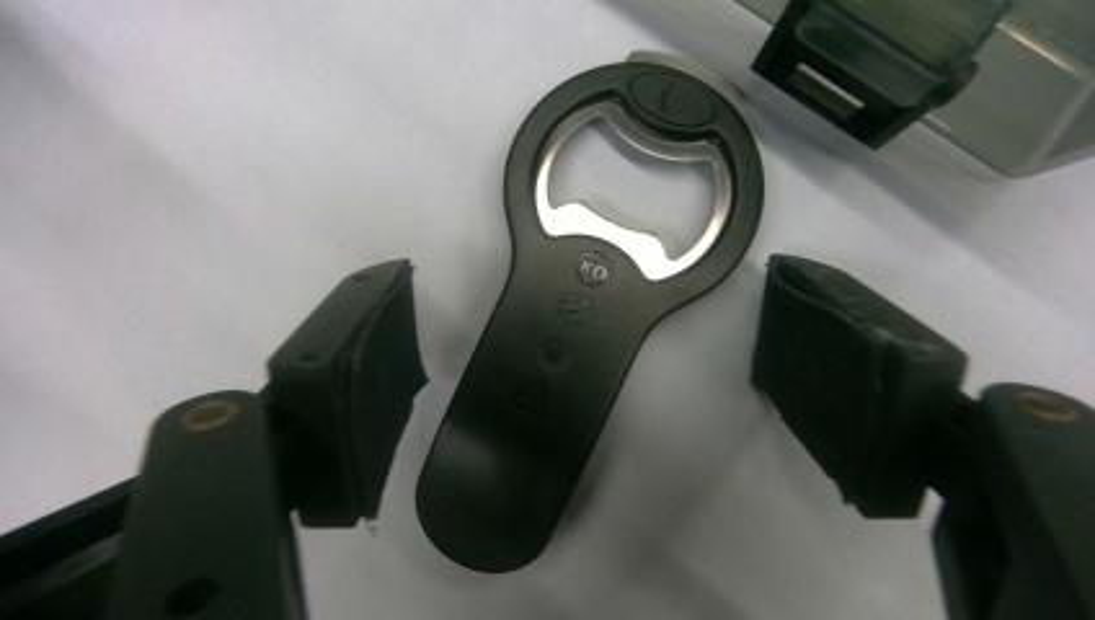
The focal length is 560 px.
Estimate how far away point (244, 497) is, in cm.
5.3
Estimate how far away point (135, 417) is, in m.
0.116
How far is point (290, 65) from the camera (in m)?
0.115
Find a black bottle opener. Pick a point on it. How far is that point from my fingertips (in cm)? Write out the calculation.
Where the fingertips would meet: pixel (591, 342), depth ≈ 11.2 cm
Black bottle opener: pixel (595, 285), depth ≈ 9.8 cm
Ahead = object depth - fingertip depth = 9.8 - 11.2 = -1.4 cm
Right of the fingertips ≈ 0.0 cm
Down from the fingertips ≈ -1.1 cm
Distance = √(ahead² + right² + down²) = √((-1.4)² + 0.0² + (-1.1)²) = 1.8 cm
